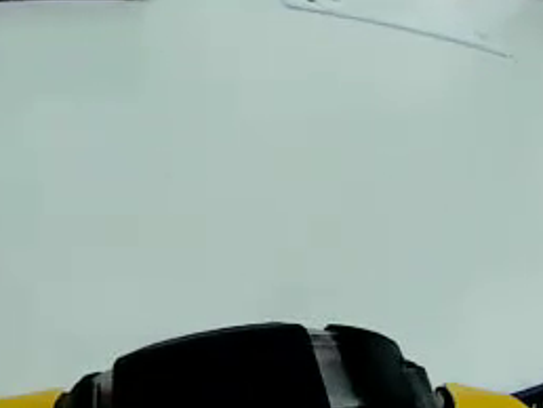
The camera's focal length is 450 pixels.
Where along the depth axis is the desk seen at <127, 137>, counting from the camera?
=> ~22.8 centimeters.
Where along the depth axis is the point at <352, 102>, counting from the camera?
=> ~30.1 centimeters.
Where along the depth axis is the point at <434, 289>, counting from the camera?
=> ~20.2 centimeters.
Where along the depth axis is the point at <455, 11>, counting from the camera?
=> ~55.1 centimeters.
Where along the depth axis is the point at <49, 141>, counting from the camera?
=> ~21.4 centimeters.
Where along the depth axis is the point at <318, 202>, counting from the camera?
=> ~22.6 centimeters.
